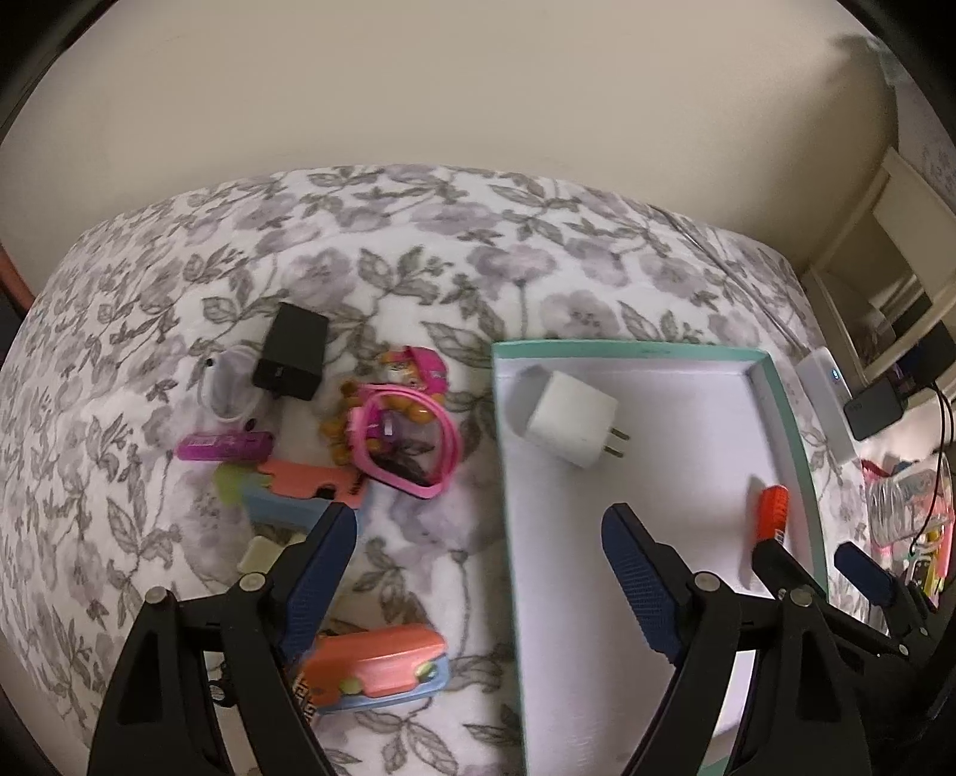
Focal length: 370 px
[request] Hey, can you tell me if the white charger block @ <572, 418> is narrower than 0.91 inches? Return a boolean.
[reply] false
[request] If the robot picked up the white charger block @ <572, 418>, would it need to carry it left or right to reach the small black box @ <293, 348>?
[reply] left
